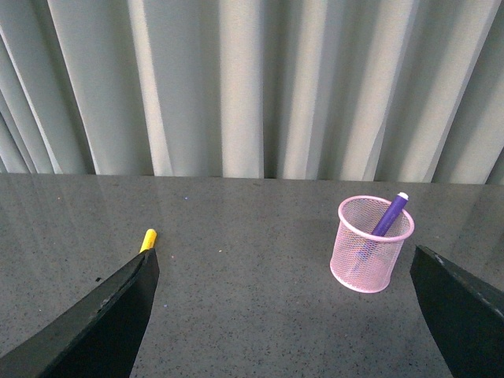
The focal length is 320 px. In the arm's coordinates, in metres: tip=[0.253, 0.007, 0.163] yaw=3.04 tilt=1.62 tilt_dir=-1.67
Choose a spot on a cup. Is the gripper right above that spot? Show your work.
Cup: at (370, 253)
Spot straight below the gripper: below the image
Error right in the image ≈ 0.135 m
Error up in the image ≈ 0.216 m
Image right, in the arm's axes = (cos(yaw), sin(yaw)) = (cos(3.04), sin(3.04)) = (-0.995, 0.101)
Image up, in the arm's axes = (-sin(yaw), cos(yaw)) = (-0.101, -0.995)
Move = error right × image right + error up × image up = 0.135 × (-0.995, 0.101) + 0.216 × (-0.101, -0.995) = (-0.156, -0.201) m
New position = tip + move = (0.253, 0.007) + (-0.156, -0.201) = (0.097, -0.194) m
Distance to move = √((-0.156)² + (-0.201)²) = 0.254 m
Lined up (within 0.02 m)? 0.254 ≥ 0.02, so no
